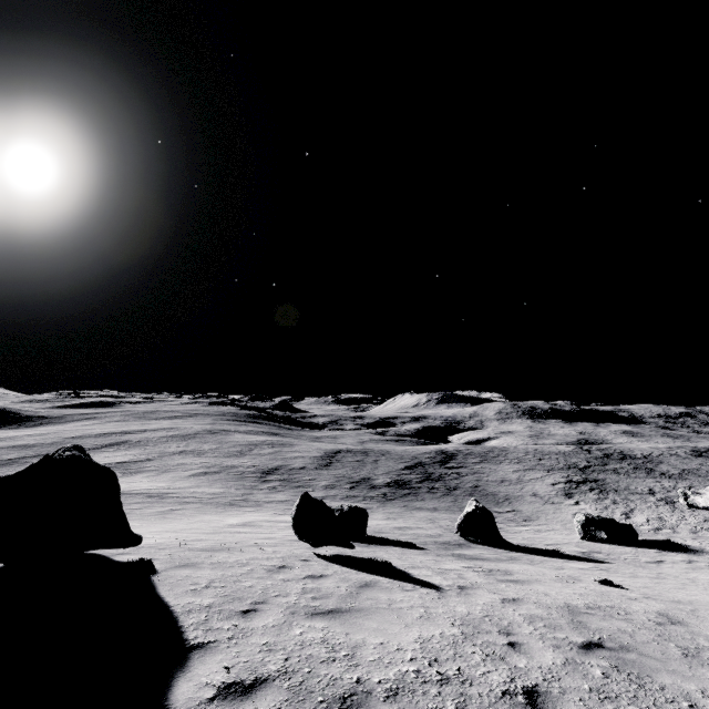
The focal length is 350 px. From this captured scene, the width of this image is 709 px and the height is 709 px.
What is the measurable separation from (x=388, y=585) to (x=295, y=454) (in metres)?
50.8

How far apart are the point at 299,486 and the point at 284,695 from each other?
1409 inches

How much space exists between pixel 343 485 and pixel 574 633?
35.0 metres

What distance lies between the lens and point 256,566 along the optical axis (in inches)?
322

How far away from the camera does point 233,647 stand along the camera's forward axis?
462 centimetres

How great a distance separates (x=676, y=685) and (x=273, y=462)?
161 feet

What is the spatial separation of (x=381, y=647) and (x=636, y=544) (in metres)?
22.7

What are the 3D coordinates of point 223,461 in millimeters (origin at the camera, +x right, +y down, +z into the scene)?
(-18516, 15078, 50000)

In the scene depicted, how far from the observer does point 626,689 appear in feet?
14.5

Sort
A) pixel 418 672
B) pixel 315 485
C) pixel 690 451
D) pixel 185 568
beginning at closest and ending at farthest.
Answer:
pixel 418 672 → pixel 185 568 → pixel 315 485 → pixel 690 451

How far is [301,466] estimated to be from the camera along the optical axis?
47688 millimetres

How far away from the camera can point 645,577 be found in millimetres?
12750

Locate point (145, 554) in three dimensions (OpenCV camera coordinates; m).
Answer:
(-5.28, 5.06, 8.97)

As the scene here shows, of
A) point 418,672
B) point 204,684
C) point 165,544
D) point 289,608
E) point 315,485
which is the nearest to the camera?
point 204,684

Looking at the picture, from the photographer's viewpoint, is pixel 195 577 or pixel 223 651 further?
pixel 195 577

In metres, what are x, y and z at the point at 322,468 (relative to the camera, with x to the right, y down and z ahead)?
(-4.24, 15.24, 47.59)

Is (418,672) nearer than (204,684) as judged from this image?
No

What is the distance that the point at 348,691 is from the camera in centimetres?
391

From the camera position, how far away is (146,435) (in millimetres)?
77000

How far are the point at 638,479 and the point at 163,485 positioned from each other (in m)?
56.9

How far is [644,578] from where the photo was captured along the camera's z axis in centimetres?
1249

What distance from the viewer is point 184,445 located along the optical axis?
212 ft

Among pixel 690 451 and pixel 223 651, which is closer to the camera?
pixel 223 651
